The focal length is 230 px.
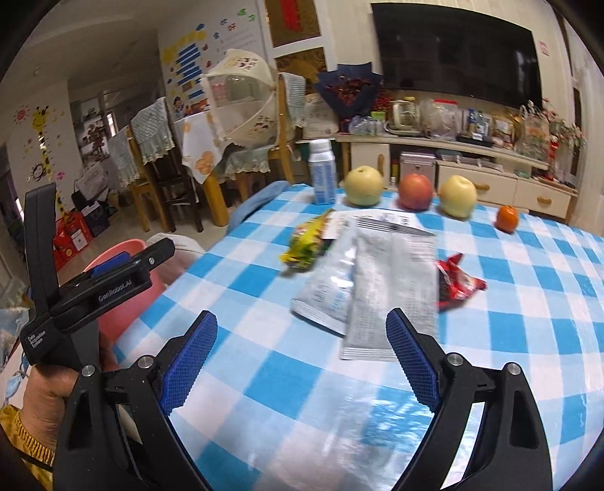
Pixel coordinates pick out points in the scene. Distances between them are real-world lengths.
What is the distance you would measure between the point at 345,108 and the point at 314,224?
129.1 cm

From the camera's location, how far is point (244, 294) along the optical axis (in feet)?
0.97

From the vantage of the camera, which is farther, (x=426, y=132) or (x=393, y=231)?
(x=426, y=132)

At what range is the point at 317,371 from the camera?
195mm

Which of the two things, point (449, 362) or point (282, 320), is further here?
point (282, 320)

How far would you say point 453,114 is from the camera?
3.116 ft

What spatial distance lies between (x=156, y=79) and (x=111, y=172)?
2.38 meters

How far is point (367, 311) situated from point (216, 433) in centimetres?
18.2

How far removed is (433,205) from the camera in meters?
0.43

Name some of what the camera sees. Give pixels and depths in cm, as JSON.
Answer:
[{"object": "grey foil packet", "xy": [392, 287], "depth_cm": 21.2}, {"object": "crumpled red wrapper", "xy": [458, 283], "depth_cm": 22.5}, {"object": "white-and-blue bottle", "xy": [322, 173], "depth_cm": 44.8}, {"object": "red apple", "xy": [415, 192], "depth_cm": 39.2}, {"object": "yellow-green snack wrapper", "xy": [308, 243], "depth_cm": 28.9}, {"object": "yellow-green apple", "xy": [364, 187], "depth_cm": 42.7}]

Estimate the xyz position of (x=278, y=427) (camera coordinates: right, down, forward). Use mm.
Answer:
(-21, 148, 152)

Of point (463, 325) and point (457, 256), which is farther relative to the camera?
point (457, 256)

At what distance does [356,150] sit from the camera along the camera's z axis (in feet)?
4.38

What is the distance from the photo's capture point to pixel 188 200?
142.2 cm

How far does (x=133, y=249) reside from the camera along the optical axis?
0.37 metres

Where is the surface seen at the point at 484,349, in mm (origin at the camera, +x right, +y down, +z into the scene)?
(186, 102, 169)

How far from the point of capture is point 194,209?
146.7cm

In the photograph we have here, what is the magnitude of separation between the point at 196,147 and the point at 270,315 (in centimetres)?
130.1
